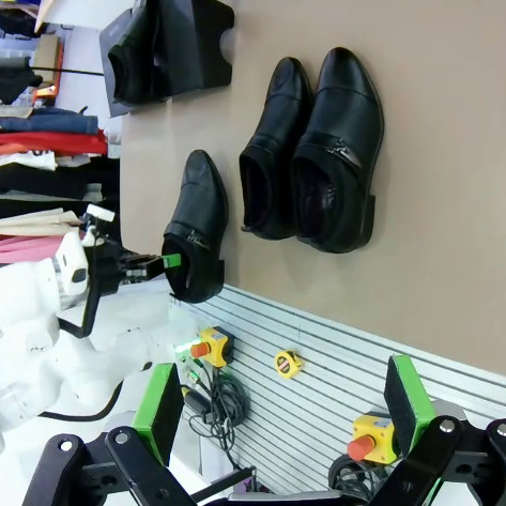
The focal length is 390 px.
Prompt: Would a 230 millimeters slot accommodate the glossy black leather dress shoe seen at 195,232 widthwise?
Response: Yep.

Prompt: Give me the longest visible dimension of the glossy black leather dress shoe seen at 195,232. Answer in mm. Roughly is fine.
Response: 279

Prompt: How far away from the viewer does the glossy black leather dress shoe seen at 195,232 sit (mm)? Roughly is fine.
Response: 658

